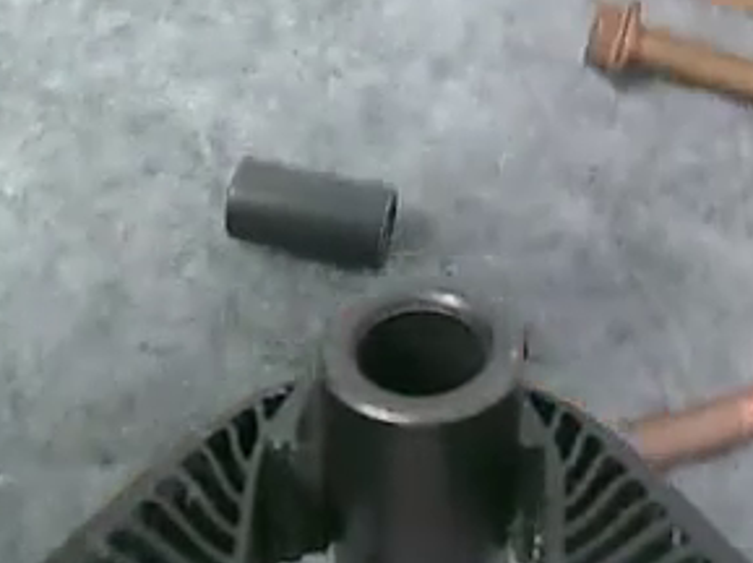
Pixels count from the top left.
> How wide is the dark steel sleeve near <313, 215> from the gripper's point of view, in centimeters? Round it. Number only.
2
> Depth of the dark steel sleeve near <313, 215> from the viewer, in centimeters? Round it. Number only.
25
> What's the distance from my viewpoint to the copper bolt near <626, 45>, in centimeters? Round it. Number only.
28
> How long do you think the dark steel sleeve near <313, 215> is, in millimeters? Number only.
36
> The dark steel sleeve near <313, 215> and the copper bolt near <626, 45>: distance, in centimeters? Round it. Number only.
8
